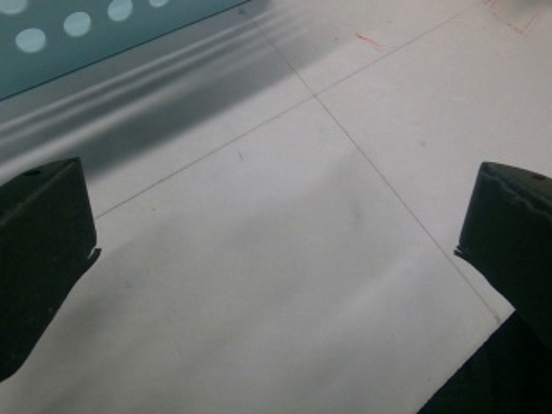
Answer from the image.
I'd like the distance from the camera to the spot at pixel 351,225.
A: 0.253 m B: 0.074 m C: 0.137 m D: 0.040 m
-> C
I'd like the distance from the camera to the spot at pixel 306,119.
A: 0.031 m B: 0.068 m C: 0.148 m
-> C
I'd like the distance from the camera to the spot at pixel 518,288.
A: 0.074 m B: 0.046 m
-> A
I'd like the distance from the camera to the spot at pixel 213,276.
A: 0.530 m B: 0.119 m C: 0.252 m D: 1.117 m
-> B
